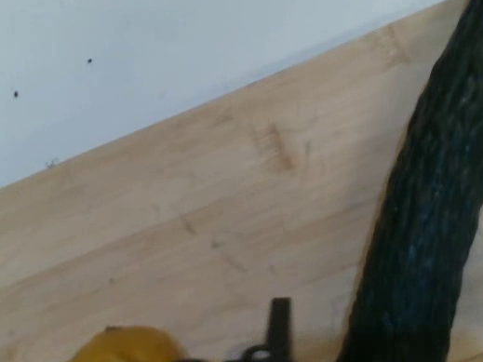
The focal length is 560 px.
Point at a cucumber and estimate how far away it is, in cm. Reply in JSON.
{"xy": [392, 360], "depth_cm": 18.5}
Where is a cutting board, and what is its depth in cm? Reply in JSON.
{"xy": [236, 204], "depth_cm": 24.8}
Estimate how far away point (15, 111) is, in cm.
29.0
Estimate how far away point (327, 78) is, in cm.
25.7
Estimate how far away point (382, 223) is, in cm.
20.9
